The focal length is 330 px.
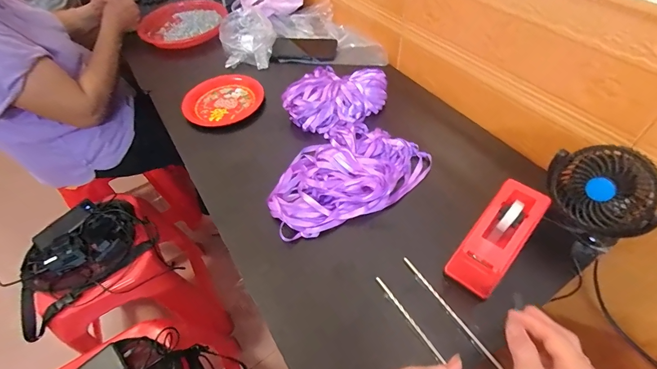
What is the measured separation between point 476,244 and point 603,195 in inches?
6.32

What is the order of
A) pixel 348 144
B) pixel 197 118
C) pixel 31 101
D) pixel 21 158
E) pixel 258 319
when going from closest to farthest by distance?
pixel 348 144, pixel 197 118, pixel 31 101, pixel 21 158, pixel 258 319

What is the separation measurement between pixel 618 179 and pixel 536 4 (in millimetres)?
254

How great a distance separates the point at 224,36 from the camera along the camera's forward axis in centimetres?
81.1

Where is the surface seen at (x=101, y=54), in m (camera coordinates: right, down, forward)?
(-0.611, -0.351, 0.898)

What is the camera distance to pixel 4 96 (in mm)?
719

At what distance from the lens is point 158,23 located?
3.321 feet

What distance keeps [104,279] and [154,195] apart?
92.1 cm

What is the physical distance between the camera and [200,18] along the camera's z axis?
3.285 feet

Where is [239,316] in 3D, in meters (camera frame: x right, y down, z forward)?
(-0.319, 0.475, 1.199)

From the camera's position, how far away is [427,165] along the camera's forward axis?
57.5 cm

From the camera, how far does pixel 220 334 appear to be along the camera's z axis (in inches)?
46.57

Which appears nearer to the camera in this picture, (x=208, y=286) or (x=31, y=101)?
(x=31, y=101)

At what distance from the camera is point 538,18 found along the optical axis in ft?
1.540

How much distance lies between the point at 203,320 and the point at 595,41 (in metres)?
1.292

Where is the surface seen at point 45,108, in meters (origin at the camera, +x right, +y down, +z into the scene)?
(-0.685, -0.184, 0.807)

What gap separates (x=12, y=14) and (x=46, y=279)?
0.670 metres

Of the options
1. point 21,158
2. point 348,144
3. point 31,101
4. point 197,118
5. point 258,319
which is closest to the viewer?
point 348,144

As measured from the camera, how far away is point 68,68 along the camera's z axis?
884 mm

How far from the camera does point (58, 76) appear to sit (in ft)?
2.501

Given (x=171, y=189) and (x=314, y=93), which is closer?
(x=314, y=93)

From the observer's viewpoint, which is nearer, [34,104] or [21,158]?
[34,104]

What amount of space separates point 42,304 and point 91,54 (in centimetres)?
63.6
